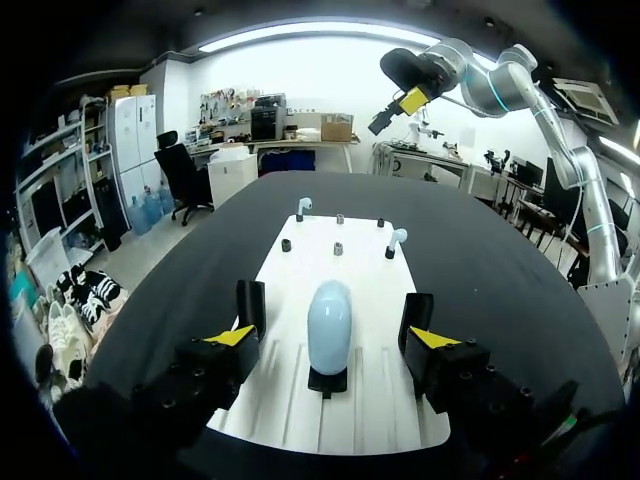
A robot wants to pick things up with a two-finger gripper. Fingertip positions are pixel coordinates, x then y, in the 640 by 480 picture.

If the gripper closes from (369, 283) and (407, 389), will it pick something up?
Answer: No

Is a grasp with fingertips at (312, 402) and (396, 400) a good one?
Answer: No

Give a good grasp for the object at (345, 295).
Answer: [[290, 340], [367, 342]]

